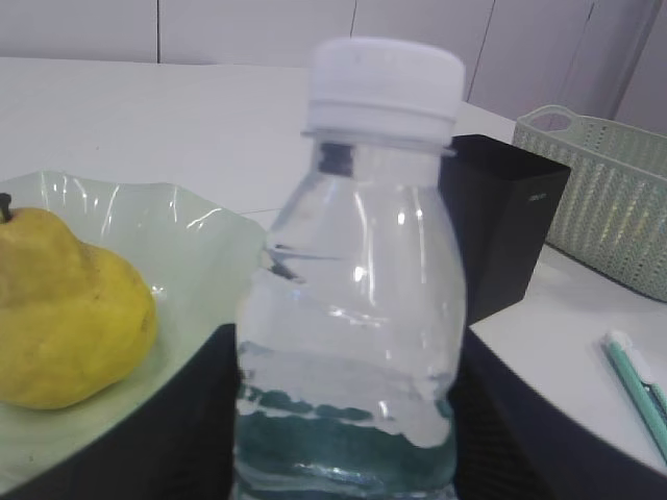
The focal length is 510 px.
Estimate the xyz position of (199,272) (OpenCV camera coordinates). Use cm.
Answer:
(-7.7, 2.2, 29.3)

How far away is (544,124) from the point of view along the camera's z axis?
507 millimetres

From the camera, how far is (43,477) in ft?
0.215

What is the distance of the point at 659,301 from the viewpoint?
38.6cm

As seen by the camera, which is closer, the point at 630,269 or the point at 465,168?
the point at 465,168

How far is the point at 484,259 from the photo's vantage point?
30.9 cm

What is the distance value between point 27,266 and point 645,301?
396mm

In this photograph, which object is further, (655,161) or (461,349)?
(655,161)

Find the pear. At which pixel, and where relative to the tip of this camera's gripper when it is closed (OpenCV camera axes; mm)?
[63, 314], offset (-108, 0, 82)

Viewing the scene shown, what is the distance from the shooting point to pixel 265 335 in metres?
0.094

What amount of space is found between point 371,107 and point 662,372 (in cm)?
29.9

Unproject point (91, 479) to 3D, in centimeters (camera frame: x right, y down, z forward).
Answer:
(-3.0, 3.1, 6.5)

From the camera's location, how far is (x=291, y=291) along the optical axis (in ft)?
0.312

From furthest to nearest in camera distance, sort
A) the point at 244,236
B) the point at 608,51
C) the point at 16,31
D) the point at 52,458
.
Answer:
1. the point at 608,51
2. the point at 16,31
3. the point at 244,236
4. the point at 52,458

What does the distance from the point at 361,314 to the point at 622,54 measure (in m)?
1.461

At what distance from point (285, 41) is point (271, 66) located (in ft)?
0.164

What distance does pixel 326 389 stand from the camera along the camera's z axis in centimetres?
9.3

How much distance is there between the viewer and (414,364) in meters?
0.095
